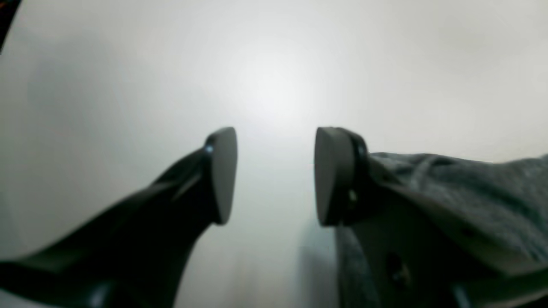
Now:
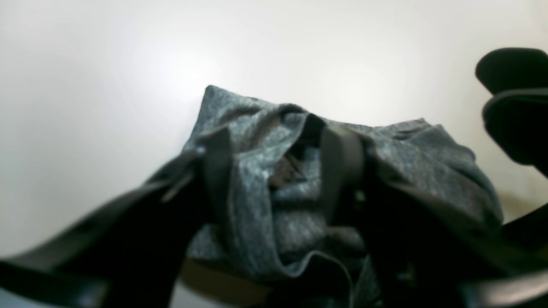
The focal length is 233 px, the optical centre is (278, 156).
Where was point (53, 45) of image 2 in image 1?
[209, 92]
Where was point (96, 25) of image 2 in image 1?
[241, 76]
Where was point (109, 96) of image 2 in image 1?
[247, 139]
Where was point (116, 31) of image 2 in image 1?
[256, 80]
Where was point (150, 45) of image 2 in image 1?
[283, 94]
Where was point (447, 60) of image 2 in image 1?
out of view
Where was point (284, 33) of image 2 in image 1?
[413, 82]
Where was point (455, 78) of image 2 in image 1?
out of view
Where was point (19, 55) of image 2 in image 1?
[184, 100]
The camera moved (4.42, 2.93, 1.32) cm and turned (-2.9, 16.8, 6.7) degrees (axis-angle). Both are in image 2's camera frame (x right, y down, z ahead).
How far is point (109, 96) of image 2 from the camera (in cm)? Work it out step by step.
Same point in image 1: (247, 139)
Lens distortion: small
Corrected for the turn = (247, 139) rotated by (2.9, -16.8, -6.7) degrees = (169, 133)
Parallax in x = 169 - 109 = 60 px
Pixels from centre = 169 - 278 = -109 px
Depth = (focal length × move right - pixels from centre × move ahead) / parallax = (233 × 4.42 - (-109) × 1.32) / 60 = (1029.86 - (-143.88)) / 60 = 1173.74 / 60 = 19.6 cm
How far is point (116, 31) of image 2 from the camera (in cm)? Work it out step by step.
Same point in image 1: (256, 80)
Lens distortion: small
Corrected for the turn = (256, 80) rotated by (2.9, -16.8, -6.7) degrees = (171, 67)
Parallax in x = 171 - 116 = 55 px
Pixels from centre = 171 - 278 = -107 px
Depth = (focal length × move right - pixels from centre × move ahead) / parallax = (233 × 4.42 - (-107) × 1.32) / 55 = (1029.86 - (-141.24)) / 55 = 1171.1 / 55 = 21.3 cm
